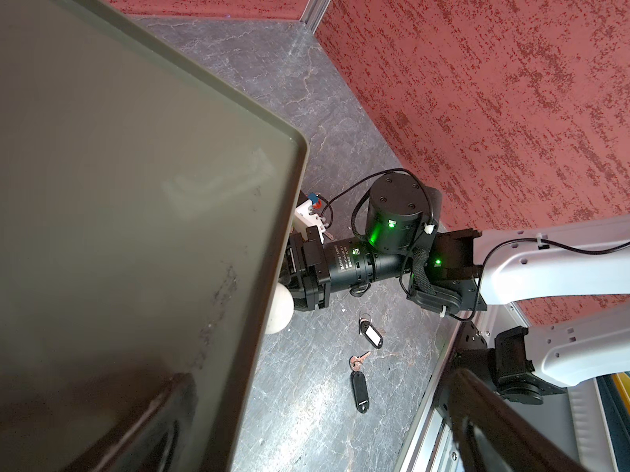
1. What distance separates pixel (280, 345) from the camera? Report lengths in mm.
The estimated depth of pixel (280, 345) from the camera is 338 mm.
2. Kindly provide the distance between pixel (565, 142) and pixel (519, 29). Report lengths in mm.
The distance separating pixel (565, 142) and pixel (519, 29) is roughly 214 mm.
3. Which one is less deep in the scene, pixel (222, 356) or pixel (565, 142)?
Comparing how far pixel (222, 356) and pixel (565, 142) are from the camera, the nearer is pixel (222, 356).
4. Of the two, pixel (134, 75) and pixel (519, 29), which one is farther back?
When pixel (134, 75) and pixel (519, 29) are compared by camera distance, the farther is pixel (519, 29).
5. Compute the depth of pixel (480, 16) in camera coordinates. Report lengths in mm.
The camera sees pixel (480, 16) at a depth of 492 mm.
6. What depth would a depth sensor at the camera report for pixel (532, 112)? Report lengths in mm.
Pixel (532, 112) lies at roughly 504 mm from the camera.
